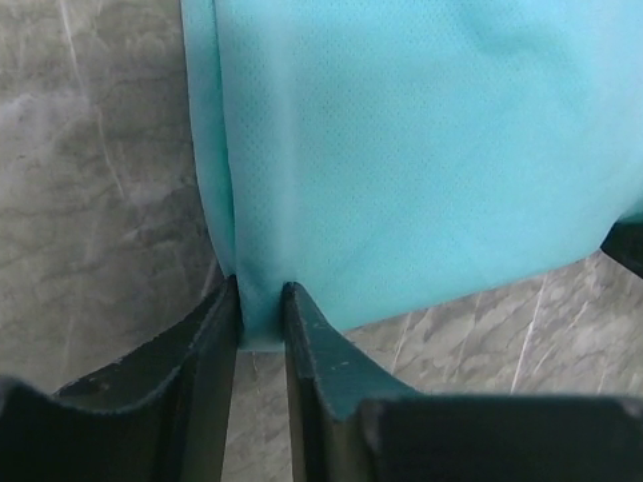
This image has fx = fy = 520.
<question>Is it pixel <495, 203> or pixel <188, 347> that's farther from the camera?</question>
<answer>pixel <495, 203></answer>
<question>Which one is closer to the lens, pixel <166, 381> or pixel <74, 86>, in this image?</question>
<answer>pixel <166, 381></answer>
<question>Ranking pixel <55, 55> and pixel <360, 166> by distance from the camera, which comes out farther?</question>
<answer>pixel <360, 166></answer>
